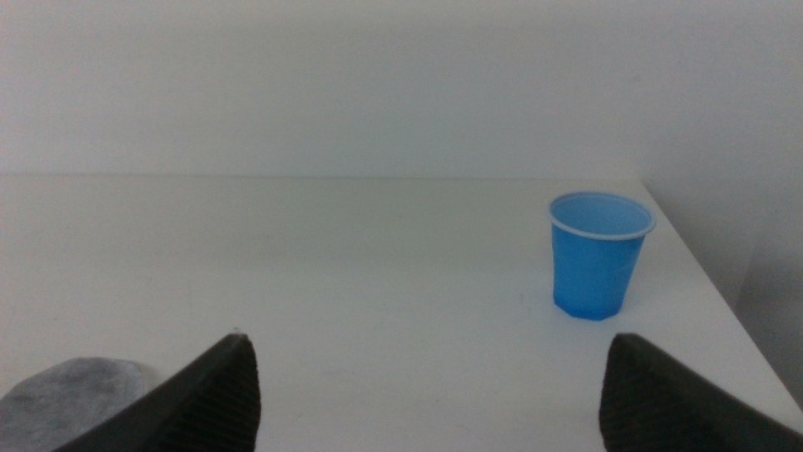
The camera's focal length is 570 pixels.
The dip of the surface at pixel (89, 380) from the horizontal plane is 2°.
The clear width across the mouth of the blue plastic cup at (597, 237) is 2.4 inches.
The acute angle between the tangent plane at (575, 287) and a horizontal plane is 80°.
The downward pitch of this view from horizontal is 27°.
